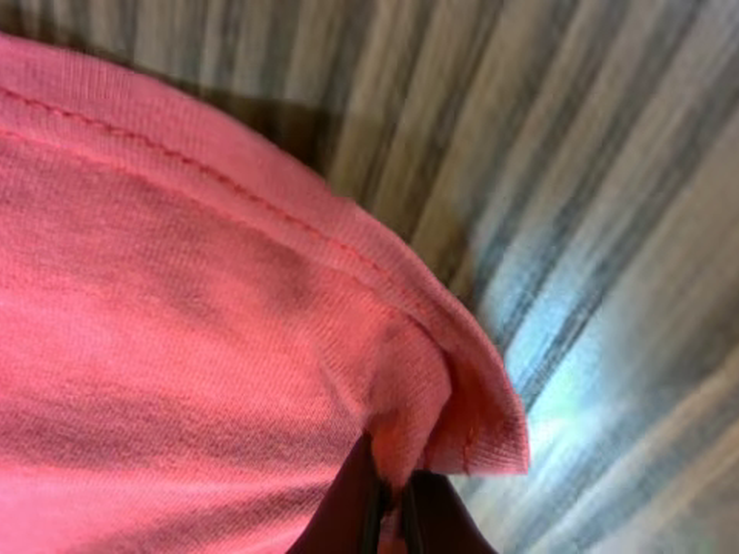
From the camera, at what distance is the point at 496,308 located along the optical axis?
0.08 metres

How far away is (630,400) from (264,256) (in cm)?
6.8

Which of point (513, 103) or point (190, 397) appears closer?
point (513, 103)

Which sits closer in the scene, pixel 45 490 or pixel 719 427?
pixel 719 427

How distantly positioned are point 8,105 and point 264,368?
0.05 m

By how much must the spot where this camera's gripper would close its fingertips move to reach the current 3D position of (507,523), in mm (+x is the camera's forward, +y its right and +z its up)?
(14, 25, -20)

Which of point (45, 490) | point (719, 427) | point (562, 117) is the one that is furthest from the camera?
point (45, 490)

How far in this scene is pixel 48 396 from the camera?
101mm

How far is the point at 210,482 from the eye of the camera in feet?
0.35

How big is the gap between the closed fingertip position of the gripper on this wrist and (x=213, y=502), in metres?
0.04

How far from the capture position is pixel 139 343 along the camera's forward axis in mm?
90

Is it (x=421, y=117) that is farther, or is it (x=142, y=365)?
(x=142, y=365)

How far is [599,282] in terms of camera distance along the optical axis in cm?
7.5

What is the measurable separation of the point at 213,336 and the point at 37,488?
0.07m

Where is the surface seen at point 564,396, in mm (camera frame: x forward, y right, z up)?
(87, 35, -21)

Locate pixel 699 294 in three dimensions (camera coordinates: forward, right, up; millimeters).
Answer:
(73, 51, -3)

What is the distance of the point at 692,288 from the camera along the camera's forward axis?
7.3 centimetres

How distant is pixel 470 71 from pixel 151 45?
4.0 centimetres

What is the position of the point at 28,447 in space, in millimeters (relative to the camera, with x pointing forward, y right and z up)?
(108, -71, -35)

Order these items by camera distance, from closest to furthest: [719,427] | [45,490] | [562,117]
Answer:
[562,117]
[719,427]
[45,490]

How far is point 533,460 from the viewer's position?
0.10 m

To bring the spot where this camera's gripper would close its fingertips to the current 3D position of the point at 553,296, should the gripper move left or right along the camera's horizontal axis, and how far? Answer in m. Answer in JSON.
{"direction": "right", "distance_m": 0.023}

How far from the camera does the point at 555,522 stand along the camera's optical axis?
0.11 metres

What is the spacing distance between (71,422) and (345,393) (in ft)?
0.19

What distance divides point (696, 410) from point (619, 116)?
0.186 feet

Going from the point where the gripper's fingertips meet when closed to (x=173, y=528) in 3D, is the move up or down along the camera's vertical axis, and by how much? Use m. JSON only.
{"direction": "down", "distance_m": 0.025}

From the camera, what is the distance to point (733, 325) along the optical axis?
0.247 ft
